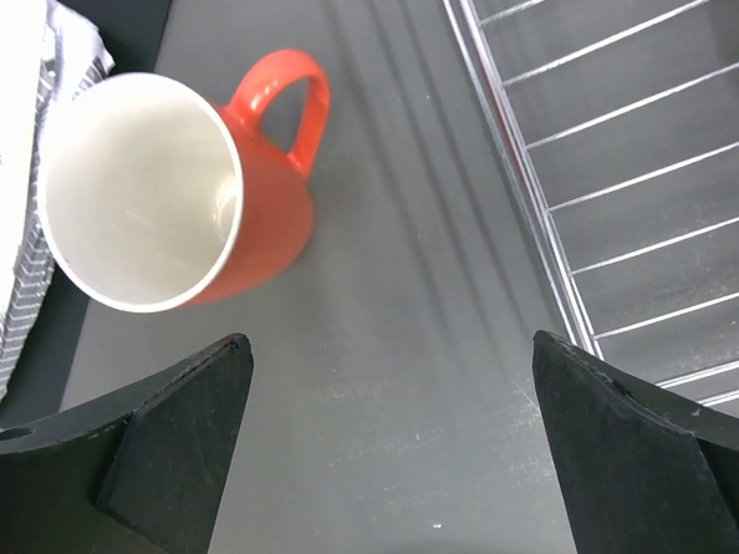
Does the extended centerline of the gripper come within 46 mm of the dish rack at [627, 95]?
no
For this image, determine the depth of the dish rack at [627, 95]. Answer in a sentence.
The camera is 228 mm from the dish rack at [627, 95].
Figure out whether the orange mug at [172, 207] lies left or right of the hand. Tell me briefly.
Should be left.
200 mm forward along the gripper axis — would that still leave it short of the orange mug at [172, 207]?
no
